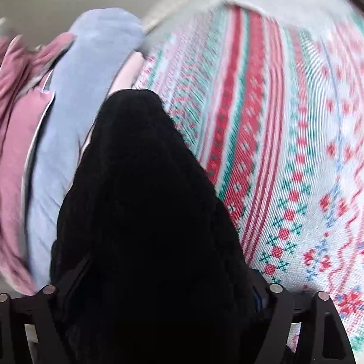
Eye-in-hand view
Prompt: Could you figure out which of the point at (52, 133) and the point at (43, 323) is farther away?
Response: point at (52, 133)

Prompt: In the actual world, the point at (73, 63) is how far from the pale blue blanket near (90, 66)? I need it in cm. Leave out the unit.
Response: 3.4

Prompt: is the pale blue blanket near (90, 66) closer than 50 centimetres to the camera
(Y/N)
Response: Y

